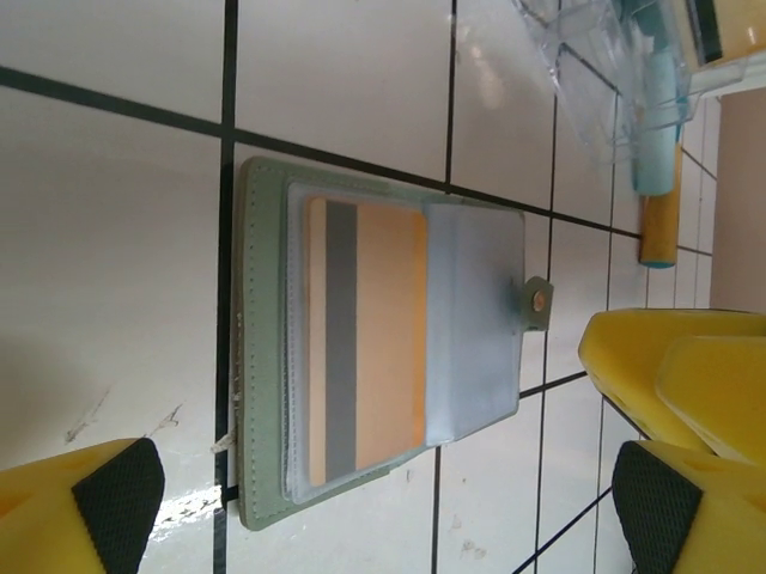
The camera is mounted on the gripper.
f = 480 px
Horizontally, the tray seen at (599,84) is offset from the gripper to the right.
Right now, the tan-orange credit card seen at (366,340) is 7 centimeters from the gripper tips.
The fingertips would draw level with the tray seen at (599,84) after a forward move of 27 centimeters.
